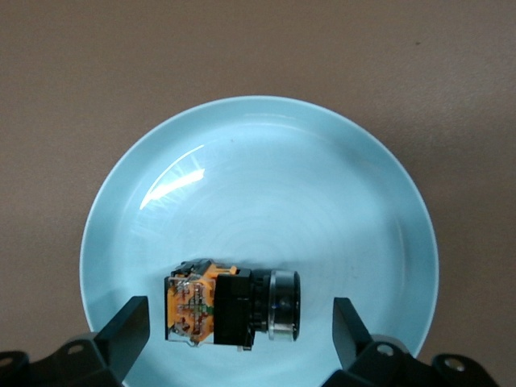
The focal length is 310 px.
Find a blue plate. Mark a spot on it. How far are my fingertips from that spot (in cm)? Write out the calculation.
Where the fingertips would meet: at (240, 315), depth: about 16.4 cm
Blue plate: at (247, 181), depth: about 17.2 cm
Forward = object depth - fingertip depth = 17.2 - 16.4 = 0.8 cm
Right of the fingertips: about 0.3 cm
Down from the fingertips: about -7.1 cm
Straight-line distance = sqrt(forward^2 + right^2 + down^2) = sqrt(0.8^2 + 0.3^2 + (-7.1)^2) = 7.2 cm
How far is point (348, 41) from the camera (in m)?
0.172
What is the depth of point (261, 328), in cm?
15.4
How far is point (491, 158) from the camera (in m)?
0.176
